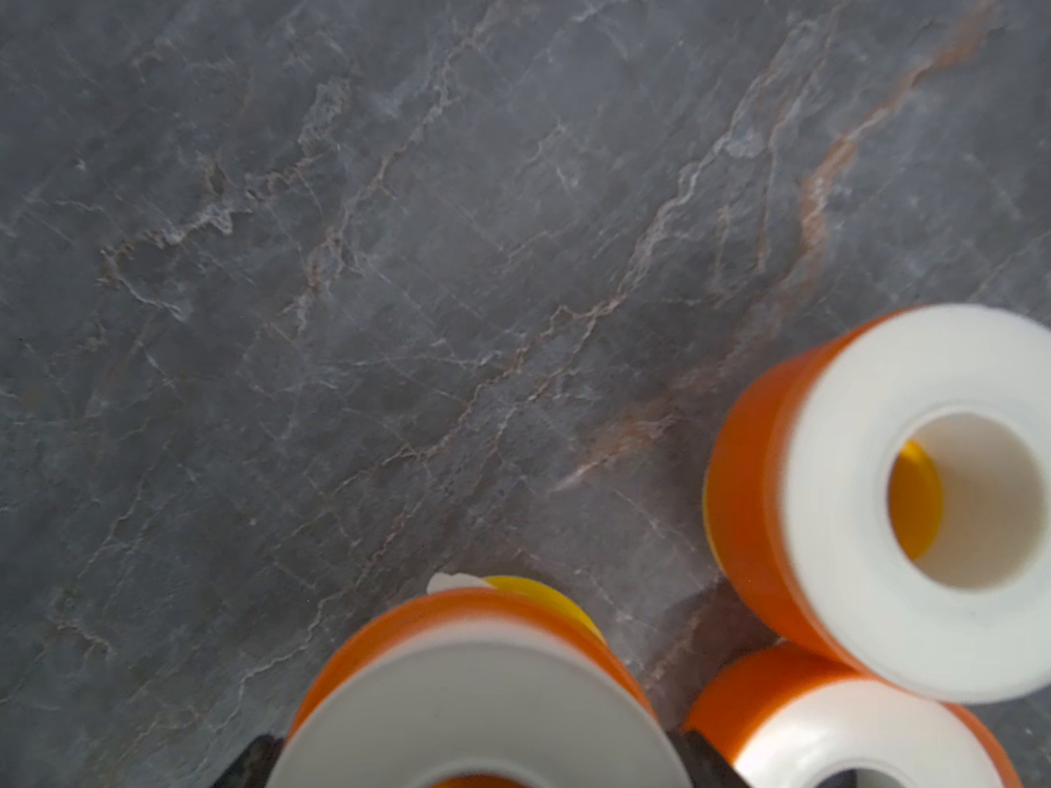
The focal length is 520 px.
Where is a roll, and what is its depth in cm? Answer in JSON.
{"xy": [925, 499], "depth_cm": 12.0}
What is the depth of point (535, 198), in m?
0.142
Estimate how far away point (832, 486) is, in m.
0.095
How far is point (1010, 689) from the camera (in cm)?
9.6
